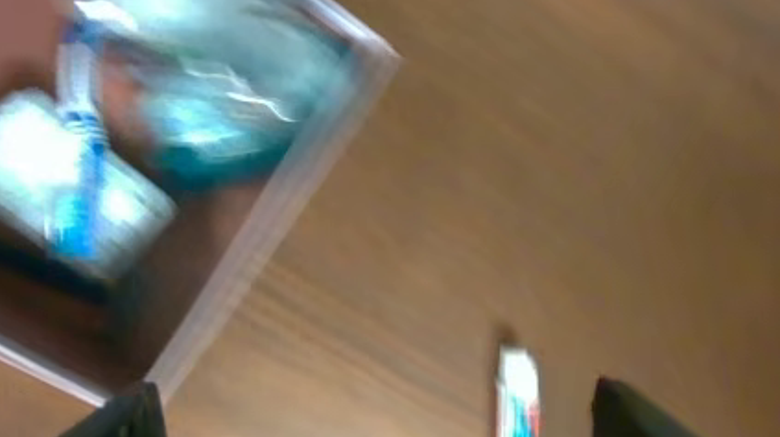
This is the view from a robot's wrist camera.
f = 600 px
How far away from the fingertips is the toothpaste tube at column 519, row 399 (millimetres)? Digits only.
291
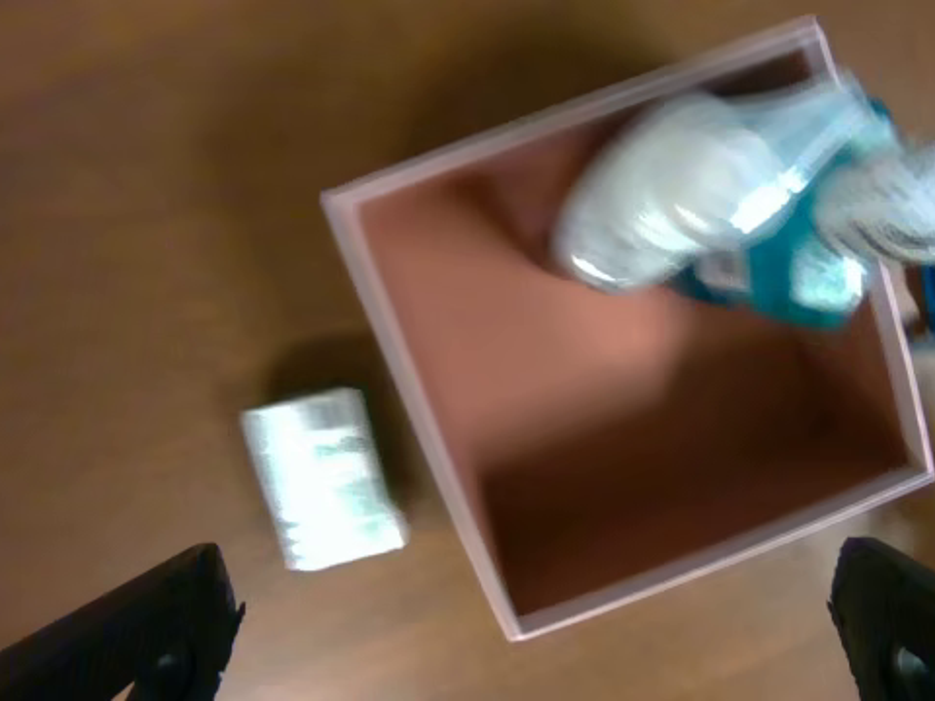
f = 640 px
How far away from the fingertips is the container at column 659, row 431 (millimetres)? Digits only.
257
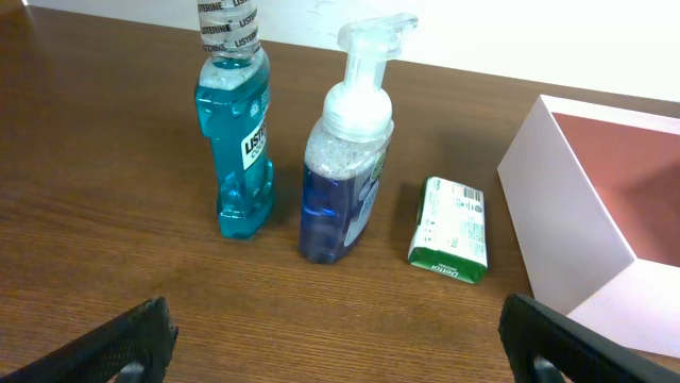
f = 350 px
How far away from the fingertips is the white cap at column 357, row 105 (millimetres)? Digits only.
128
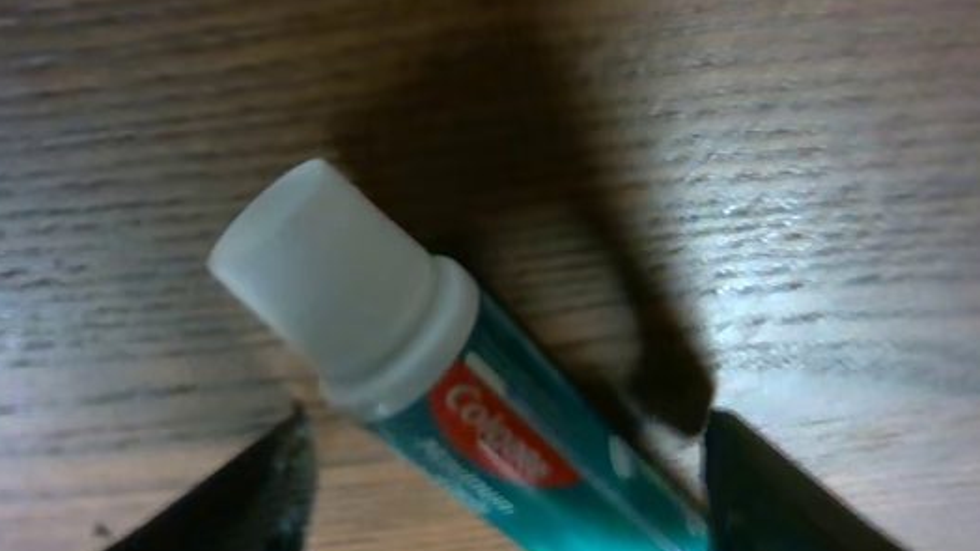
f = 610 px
How far away from the fingertips is the white cap (millimetres)? Digits only.
50
